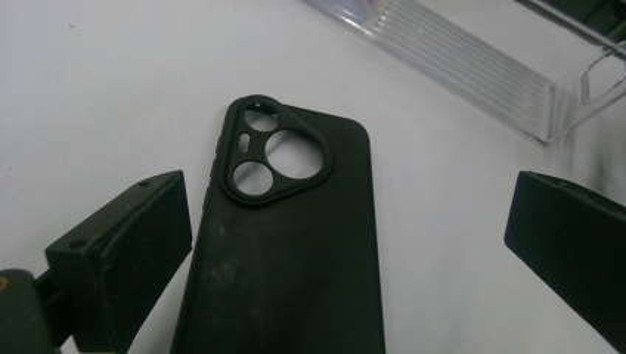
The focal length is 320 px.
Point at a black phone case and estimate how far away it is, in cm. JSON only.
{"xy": [284, 289], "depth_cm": 12.3}
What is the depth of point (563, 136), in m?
0.246
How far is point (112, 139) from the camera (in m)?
0.147
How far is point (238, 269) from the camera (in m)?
0.122
